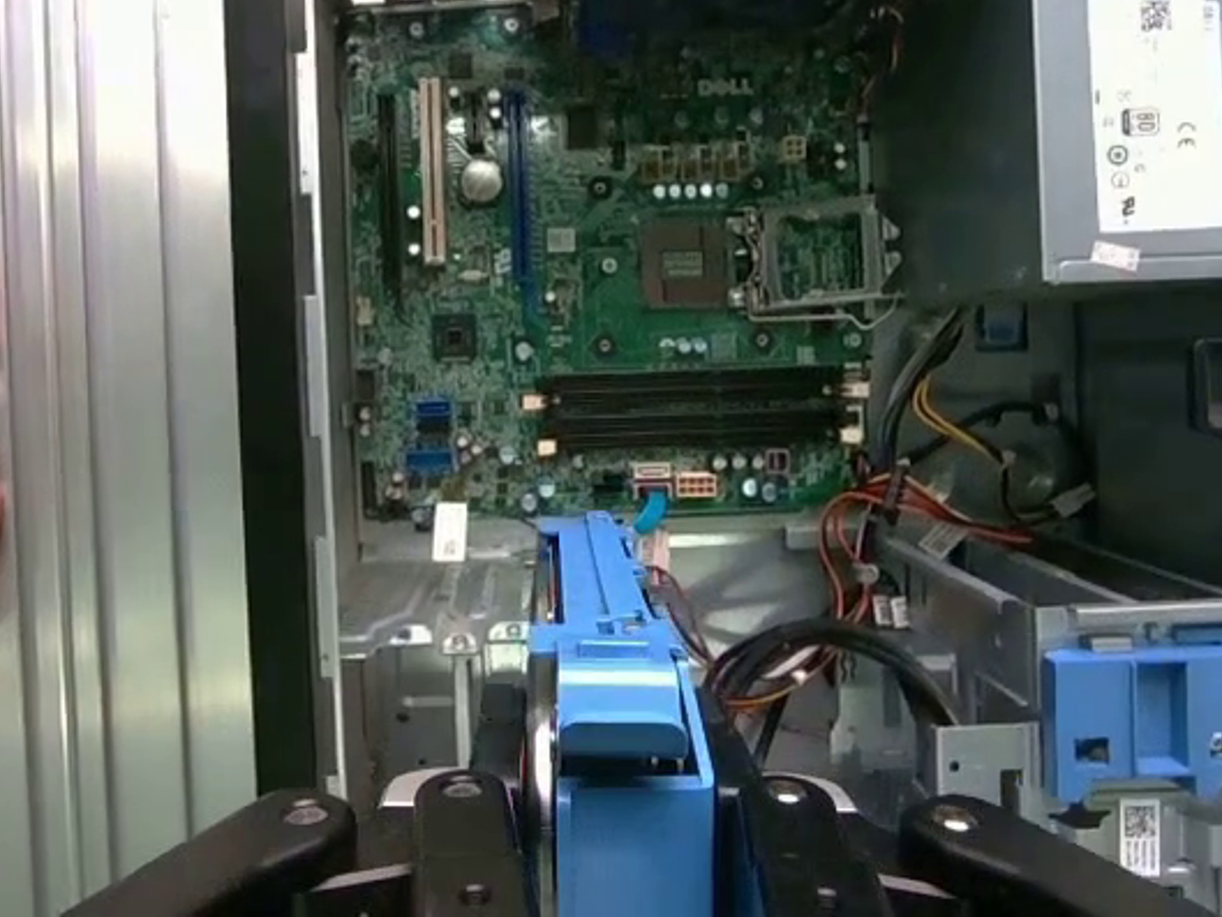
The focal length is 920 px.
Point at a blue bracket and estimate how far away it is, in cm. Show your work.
Location: (1183, 714)
Endpoints: (1158, 645), (1163, 779)
Apparent size = √((1163 − 1158)² + (779 − 645)²) = 134 px
True size ≈ 4.2 cm
Distance = focal length × true size / apparent size = 920 × 4.2 / 134 = 28.8 cm
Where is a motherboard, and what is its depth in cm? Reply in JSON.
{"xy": [620, 257], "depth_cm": 43.7}
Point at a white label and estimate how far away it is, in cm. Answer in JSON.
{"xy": [1153, 38], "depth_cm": 29.3}
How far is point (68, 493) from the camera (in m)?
0.456
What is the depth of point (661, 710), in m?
0.122
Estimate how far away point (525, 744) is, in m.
0.127
